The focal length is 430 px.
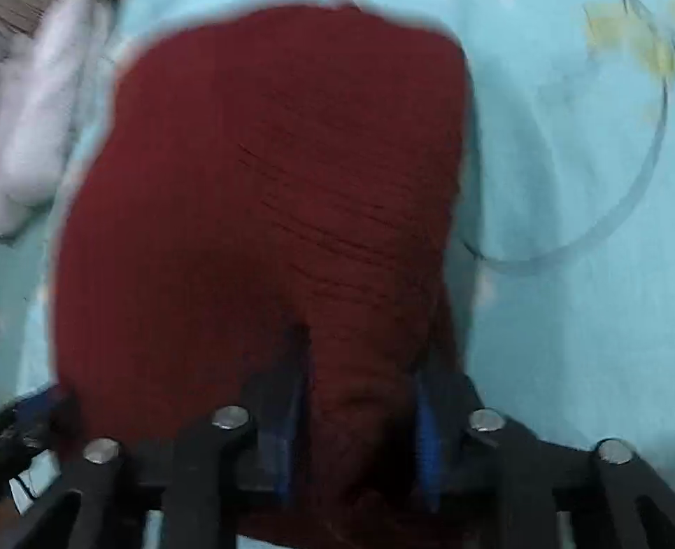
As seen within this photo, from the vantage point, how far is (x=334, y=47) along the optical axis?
0.151 metres

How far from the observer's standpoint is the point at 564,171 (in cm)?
12.4

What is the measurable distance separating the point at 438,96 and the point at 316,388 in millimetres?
100

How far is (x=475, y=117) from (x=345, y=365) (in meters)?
0.113

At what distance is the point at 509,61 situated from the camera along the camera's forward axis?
152 mm

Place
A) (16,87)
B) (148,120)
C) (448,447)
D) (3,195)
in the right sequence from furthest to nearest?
(16,87)
(3,195)
(148,120)
(448,447)

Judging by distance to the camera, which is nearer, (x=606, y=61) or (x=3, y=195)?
(x=606, y=61)

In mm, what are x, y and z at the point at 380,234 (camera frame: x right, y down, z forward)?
(11, -10, 114)

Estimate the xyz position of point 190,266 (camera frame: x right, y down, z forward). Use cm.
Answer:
(-4.8, -0.2, 13.5)

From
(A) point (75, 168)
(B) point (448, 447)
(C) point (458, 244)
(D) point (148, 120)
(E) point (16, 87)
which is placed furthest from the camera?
(E) point (16, 87)

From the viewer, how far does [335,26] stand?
15.9 cm

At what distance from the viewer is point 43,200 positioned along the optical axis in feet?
1.569

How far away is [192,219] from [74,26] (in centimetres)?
54.5

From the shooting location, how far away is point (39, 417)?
0.163 metres

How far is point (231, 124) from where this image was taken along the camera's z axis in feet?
0.477

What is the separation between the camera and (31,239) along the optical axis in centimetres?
50.0

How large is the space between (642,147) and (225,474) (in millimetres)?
138

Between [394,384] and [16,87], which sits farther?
[16,87]

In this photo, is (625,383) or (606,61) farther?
(606,61)

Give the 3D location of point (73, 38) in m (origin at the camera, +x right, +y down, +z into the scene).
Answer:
(-0.373, -0.312, 0.446)

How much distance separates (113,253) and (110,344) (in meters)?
0.036

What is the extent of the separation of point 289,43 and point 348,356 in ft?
0.421

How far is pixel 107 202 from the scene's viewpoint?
17.0cm
